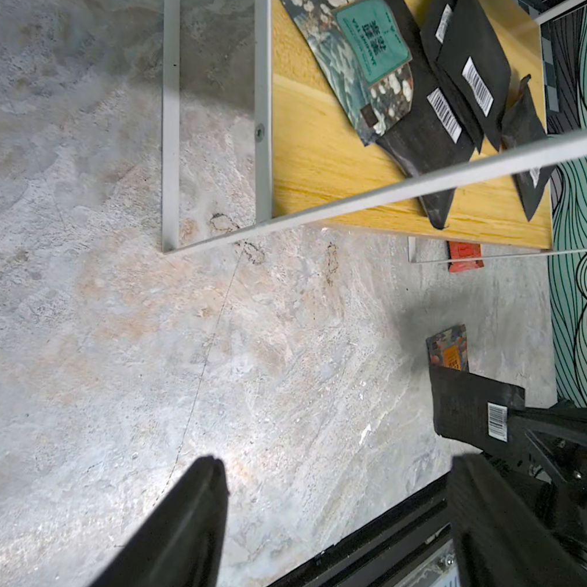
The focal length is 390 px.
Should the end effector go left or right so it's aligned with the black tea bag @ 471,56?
Hmm, right.

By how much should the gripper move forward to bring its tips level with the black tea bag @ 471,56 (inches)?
The black tea bag @ 471,56: 8.7 inches.

